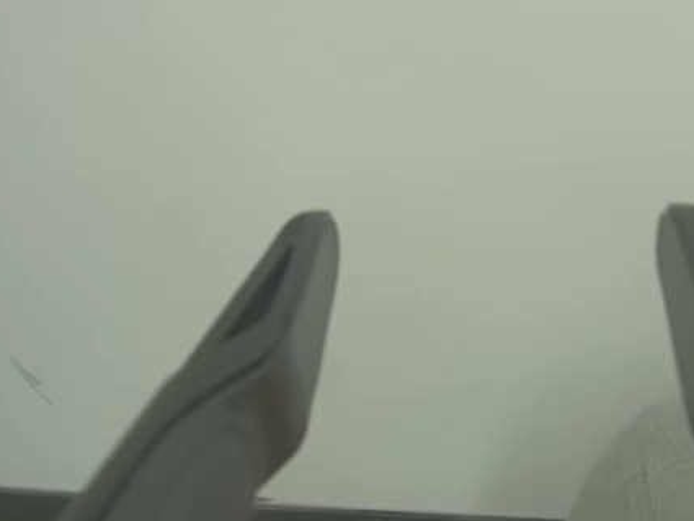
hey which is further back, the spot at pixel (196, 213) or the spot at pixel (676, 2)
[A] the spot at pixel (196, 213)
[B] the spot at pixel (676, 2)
[A]
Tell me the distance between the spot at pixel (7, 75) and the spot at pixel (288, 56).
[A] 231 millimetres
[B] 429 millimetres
[A]
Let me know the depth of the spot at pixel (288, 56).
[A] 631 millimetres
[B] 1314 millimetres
[A]
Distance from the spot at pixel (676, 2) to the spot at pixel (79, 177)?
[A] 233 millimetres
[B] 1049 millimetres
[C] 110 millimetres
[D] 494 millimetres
[D]
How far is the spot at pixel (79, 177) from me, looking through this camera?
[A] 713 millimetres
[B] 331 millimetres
[A]
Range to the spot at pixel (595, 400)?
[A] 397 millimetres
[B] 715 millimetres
[B]
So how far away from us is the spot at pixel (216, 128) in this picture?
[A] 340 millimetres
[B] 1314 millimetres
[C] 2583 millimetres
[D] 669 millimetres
[D]
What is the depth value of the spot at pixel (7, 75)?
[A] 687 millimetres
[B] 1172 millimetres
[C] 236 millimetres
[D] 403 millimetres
[A]
